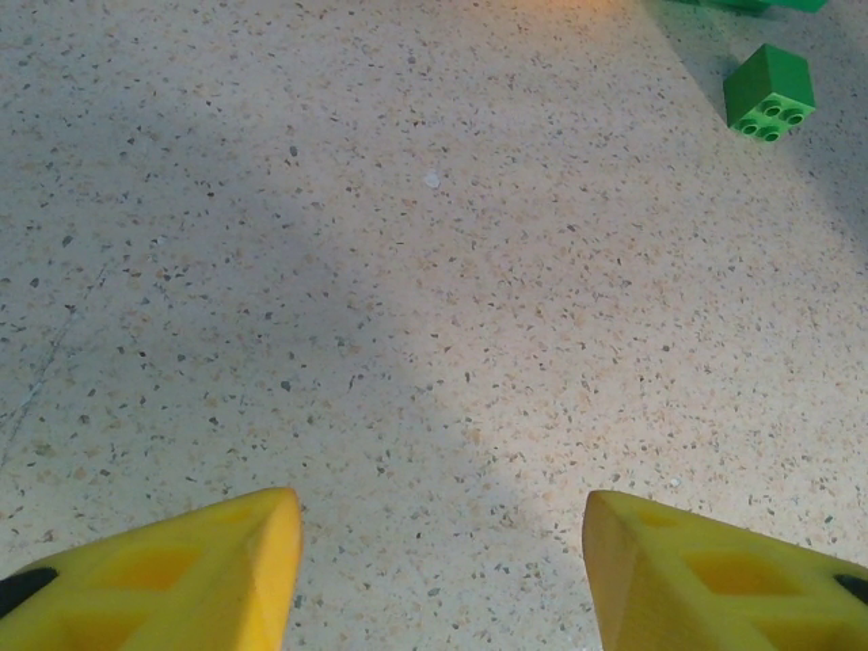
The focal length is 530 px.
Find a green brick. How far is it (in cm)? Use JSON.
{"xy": [769, 94], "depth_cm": 29.7}
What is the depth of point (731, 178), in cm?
30.8
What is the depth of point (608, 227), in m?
0.27
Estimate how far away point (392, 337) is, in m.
0.22
